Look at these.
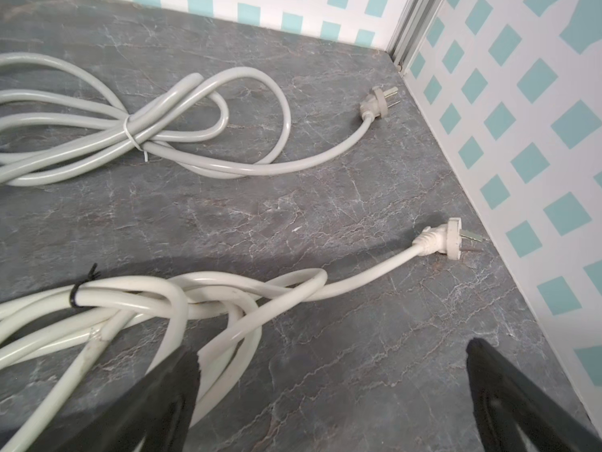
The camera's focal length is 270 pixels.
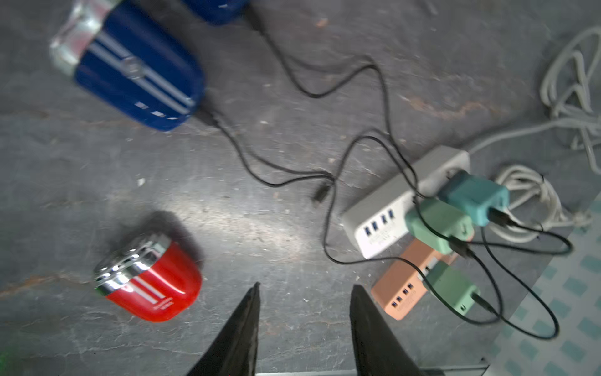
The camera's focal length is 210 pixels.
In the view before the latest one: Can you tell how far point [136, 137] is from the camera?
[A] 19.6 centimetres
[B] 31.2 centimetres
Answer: [A] 19.6 centimetres
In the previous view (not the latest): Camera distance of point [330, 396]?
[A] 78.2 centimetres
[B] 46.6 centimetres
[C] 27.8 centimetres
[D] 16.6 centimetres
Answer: [D] 16.6 centimetres
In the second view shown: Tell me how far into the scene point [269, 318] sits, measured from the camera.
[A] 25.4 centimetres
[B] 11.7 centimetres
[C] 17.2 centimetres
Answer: [A] 25.4 centimetres
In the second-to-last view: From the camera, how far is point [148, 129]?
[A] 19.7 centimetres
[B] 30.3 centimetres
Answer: [A] 19.7 centimetres
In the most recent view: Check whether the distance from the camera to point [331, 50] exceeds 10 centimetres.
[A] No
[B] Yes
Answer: [B] Yes
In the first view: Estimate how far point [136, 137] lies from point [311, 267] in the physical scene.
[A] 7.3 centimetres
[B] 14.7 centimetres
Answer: [B] 14.7 centimetres
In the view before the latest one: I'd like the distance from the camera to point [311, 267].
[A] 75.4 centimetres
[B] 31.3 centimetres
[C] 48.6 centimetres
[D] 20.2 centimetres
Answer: [D] 20.2 centimetres
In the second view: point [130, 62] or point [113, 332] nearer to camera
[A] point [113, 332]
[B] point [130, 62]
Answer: [B] point [130, 62]
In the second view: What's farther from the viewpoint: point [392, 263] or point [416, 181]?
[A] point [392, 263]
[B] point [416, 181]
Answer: [A] point [392, 263]
